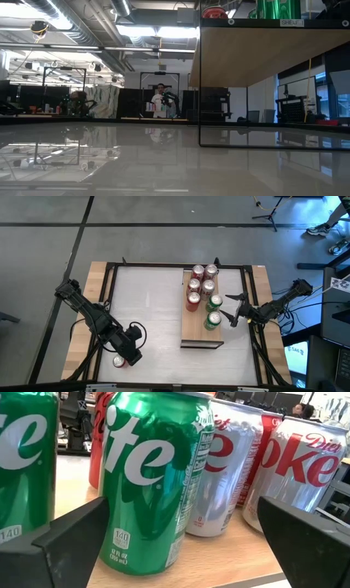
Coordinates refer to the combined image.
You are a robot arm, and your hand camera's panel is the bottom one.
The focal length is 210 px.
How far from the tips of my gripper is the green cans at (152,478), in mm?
Close to 22 mm.
